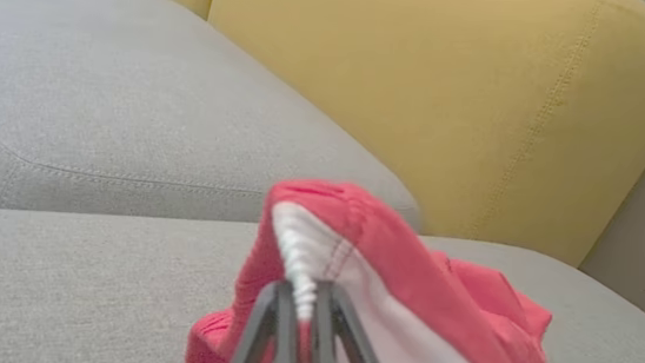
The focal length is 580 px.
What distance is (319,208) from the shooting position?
0.103 meters

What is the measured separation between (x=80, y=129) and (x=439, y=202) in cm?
49.7

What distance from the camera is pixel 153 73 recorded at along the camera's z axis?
2.477ft

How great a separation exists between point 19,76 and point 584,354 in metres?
0.628

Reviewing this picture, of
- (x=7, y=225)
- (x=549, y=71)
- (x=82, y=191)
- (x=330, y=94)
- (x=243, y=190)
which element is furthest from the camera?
(x=330, y=94)

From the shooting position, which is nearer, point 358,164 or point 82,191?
point 82,191

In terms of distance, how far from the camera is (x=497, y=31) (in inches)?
32.19

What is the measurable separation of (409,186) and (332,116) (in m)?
0.253

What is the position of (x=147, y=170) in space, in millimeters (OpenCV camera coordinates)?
(-171, -11, 563)

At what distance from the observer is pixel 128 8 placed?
42.86 inches

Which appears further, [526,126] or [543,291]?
[526,126]

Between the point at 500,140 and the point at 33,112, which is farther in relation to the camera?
the point at 500,140

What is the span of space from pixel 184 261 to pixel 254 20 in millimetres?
1114

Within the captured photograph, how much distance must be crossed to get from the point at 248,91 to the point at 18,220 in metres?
0.564

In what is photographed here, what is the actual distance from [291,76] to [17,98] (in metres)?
0.682

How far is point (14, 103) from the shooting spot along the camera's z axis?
579mm

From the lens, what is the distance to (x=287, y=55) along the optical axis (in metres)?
1.240

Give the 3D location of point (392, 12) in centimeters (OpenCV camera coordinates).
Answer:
(11.4, -27.5, 99.3)

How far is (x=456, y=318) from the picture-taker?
114mm

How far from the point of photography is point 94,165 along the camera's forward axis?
0.536 m

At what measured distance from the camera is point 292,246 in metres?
0.100

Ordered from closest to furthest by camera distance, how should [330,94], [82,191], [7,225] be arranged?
[7,225]
[82,191]
[330,94]

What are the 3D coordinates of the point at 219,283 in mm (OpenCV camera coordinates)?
(-61, 61, 338)
